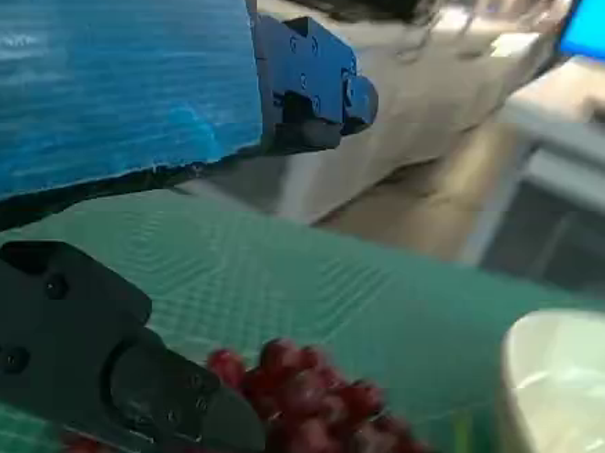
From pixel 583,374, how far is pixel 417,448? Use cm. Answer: distance from pixel 583,374 to pixel 417,448 is roughly 16.9 cm
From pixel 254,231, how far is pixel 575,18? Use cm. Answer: distance from pixel 254,231 to pixel 575,18 is roughly 103.1 cm
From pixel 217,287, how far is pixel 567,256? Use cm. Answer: distance from pixel 217,287 to pixel 567,256 is roughly 116.1 cm
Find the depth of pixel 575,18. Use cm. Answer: The camera sees pixel 575,18 at a depth of 116.1 cm.
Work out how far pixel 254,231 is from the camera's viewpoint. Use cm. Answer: The depth of pixel 254,231 is 43.7 cm.
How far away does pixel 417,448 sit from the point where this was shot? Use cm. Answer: Pixel 417,448 lies at roughly 21.1 cm from the camera.
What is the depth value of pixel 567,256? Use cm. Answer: Looking through the camera, pixel 567,256 is about 129.5 cm away.
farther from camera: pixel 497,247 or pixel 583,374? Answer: Of pixel 497,247 and pixel 583,374, the camera is farther from pixel 497,247.
